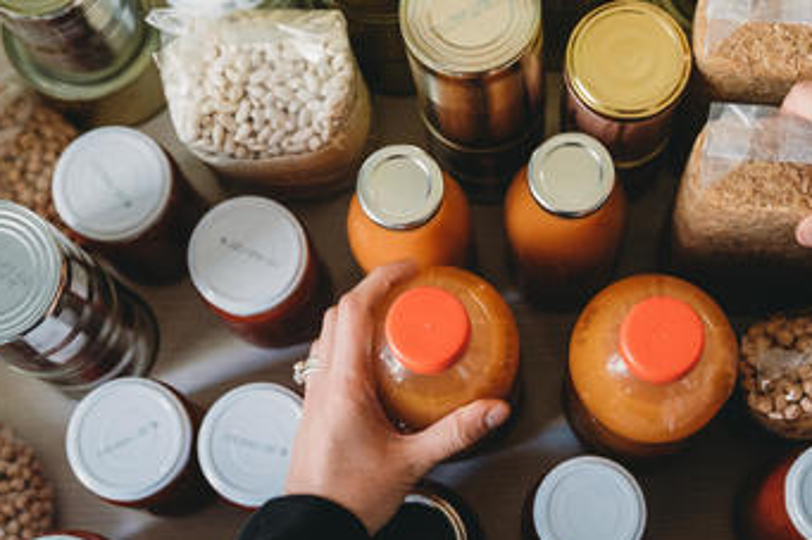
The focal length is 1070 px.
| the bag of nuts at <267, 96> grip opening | 98 millimeters |
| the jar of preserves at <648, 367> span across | 85 millimeters |
